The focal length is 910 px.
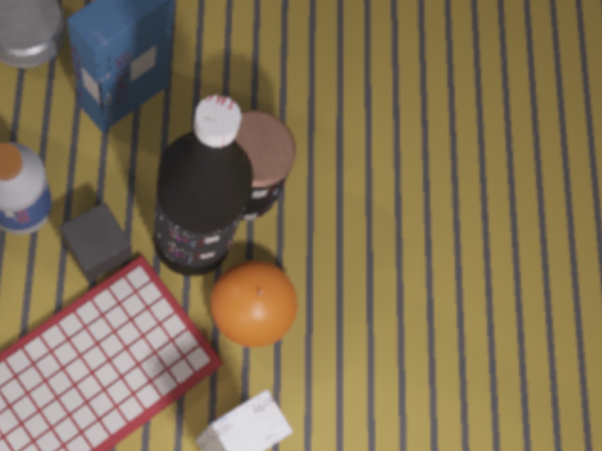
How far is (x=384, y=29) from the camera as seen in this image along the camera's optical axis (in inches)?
39.14

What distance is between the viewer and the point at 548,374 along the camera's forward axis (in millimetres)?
913

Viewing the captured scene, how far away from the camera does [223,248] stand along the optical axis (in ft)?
2.670

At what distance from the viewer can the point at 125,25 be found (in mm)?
748

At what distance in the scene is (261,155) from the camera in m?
0.809

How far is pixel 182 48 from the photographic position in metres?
0.947

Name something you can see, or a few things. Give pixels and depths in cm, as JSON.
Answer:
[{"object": "cube", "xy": [97, 242], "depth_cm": 82.3}, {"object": "bottle", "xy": [14, 187], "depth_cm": 76.9}, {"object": "can", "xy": [23, 23], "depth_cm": 88.7}]

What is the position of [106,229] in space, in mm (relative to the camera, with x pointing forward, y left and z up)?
(828, 179, -3)

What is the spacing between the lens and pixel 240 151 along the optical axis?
2.286 ft

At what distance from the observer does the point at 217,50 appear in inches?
37.54
